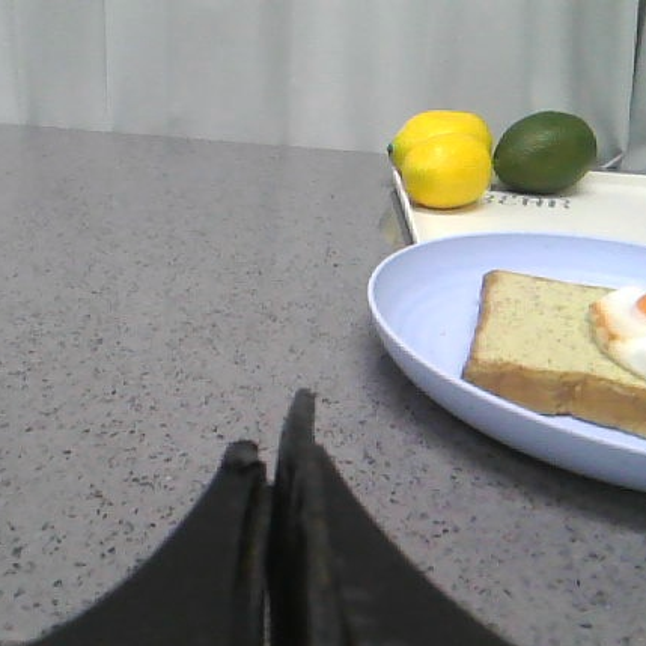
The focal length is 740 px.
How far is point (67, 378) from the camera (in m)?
0.307
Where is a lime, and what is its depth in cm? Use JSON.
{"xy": [545, 151], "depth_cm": 59.7}
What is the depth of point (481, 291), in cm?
39.5
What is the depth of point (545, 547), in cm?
23.1
